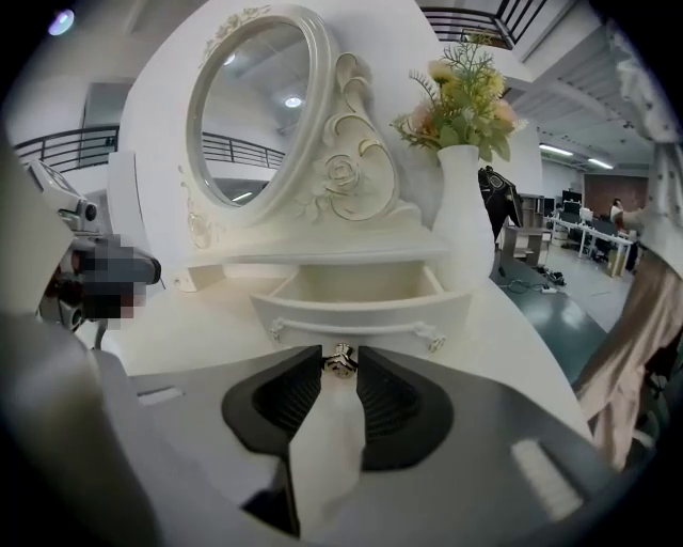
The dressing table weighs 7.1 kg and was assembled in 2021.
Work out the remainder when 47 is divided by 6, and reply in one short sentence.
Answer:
The remainder is 5.
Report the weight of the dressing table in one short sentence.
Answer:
The dressing table weighs 7.1 kg.
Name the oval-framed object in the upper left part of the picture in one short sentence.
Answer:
It is a mirror with an ornate cream frame.
what depth is pixel (210, 178) at
Measure in m. A rough figure will do.
Answer:
0.39 m.
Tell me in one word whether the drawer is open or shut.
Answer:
Open
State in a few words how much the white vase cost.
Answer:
Can't tell from the photo.
